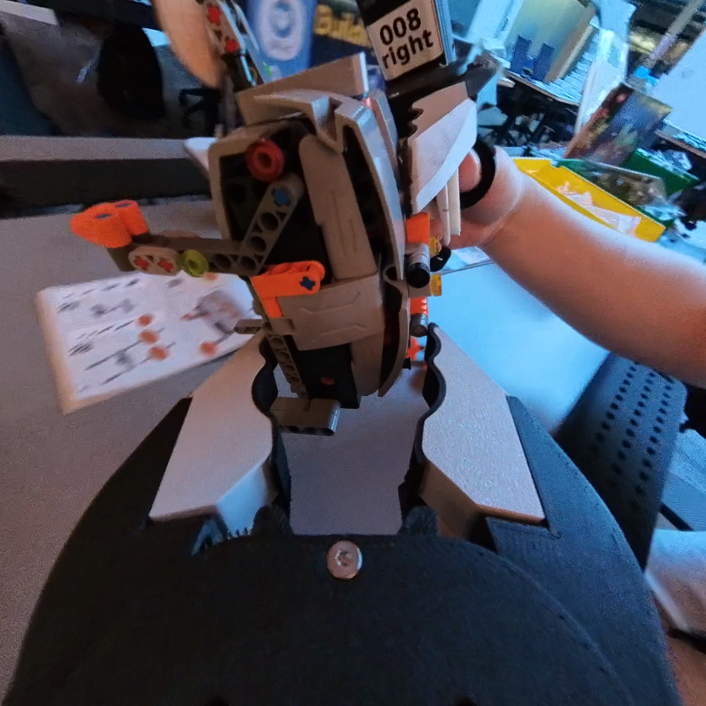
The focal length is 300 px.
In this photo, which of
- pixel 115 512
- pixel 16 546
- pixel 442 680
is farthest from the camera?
pixel 16 546

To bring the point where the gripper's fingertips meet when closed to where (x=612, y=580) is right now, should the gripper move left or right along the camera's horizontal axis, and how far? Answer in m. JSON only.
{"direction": "right", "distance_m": 0.045}

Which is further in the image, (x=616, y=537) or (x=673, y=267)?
(x=673, y=267)

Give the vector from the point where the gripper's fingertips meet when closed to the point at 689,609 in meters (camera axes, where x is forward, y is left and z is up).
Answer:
(0.100, -0.288, -0.234)

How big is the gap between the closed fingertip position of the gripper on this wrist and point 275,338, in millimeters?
49

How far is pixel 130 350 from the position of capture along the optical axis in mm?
246

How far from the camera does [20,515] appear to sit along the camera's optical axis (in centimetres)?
17.1

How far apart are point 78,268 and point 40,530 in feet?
0.755

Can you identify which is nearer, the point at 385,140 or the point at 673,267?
the point at 385,140

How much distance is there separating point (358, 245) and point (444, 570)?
0.255 ft

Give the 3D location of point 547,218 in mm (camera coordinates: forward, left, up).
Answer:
(240, -158, 109)

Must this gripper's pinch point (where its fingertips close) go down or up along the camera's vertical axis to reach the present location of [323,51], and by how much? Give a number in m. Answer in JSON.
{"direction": "up", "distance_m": 0.279}

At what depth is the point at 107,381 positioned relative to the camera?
0.742 ft

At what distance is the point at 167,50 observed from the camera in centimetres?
273.5

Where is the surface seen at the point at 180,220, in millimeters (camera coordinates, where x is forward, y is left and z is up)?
(364, 212, 163)

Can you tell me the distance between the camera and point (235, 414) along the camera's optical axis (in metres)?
0.084

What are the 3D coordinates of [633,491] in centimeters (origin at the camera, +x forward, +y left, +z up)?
(27.6, -26.1, -12.9)

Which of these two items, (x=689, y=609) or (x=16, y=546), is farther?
(x=689, y=609)

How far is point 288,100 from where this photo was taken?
0.220ft

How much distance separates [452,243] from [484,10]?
723.0 centimetres

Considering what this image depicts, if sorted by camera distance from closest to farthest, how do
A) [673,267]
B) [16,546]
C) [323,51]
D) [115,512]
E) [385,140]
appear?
[115,512] → [385,140] → [16,546] → [673,267] → [323,51]

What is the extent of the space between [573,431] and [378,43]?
36.7 centimetres

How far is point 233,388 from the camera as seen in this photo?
0.094 meters

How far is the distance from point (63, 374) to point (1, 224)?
200mm

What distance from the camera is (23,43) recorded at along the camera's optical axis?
83.40 inches

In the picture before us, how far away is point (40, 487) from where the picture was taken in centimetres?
18.1

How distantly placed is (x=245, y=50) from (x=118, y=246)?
2.84 inches
